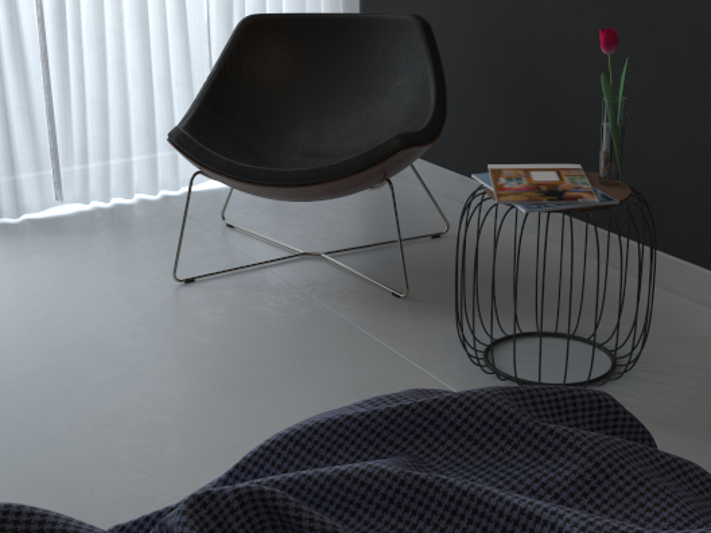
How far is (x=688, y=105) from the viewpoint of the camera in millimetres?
3178

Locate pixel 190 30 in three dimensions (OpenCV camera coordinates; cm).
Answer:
(-59, -84, 418)

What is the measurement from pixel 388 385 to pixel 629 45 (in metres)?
1.22

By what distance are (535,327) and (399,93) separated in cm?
92

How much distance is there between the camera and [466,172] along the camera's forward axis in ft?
13.4

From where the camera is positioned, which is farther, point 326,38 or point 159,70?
point 159,70

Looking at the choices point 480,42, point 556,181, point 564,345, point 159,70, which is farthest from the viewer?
point 159,70

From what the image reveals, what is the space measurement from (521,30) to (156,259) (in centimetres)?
132

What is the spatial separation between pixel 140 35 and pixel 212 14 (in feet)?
0.96

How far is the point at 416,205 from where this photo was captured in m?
4.14

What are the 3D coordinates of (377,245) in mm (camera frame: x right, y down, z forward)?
(67, -65, 3726)

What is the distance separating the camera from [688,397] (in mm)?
2752

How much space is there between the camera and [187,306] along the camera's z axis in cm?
328

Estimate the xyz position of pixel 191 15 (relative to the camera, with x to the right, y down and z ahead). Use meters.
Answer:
(-0.58, -0.89, 4.16)

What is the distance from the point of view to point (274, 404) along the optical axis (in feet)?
8.92

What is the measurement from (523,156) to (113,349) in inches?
59.2

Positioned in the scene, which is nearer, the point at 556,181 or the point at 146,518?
the point at 146,518

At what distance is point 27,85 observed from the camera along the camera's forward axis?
3911 mm

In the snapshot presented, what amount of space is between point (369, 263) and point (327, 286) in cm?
22

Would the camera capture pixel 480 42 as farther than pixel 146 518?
Yes

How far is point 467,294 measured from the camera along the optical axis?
11.0ft

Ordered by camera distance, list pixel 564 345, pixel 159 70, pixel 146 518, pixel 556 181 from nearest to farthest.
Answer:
pixel 146 518, pixel 556 181, pixel 564 345, pixel 159 70

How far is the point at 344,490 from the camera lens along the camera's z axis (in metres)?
1.20
